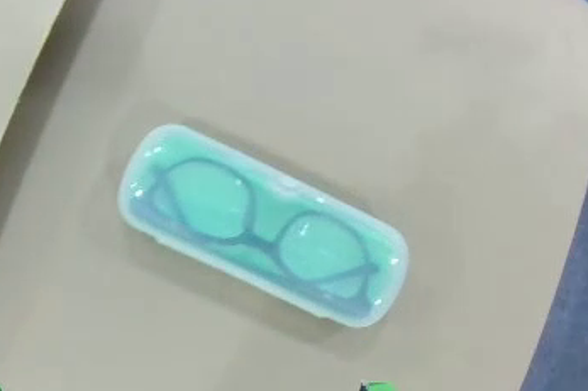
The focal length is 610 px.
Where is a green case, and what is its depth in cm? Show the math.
Pixel: (263, 247)
Edge pixels: (130, 164), (398, 293)
Size in pixels = √((398 − 130)² + (293 − 164)²) = 297 px
Real size ≈ 16.2 cm
Distance = focal length × real size / size in pixels = 610 × 16.2 / 297 = 33.3 cm
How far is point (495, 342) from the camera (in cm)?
36.0
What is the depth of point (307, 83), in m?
0.352
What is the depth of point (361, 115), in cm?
35.5
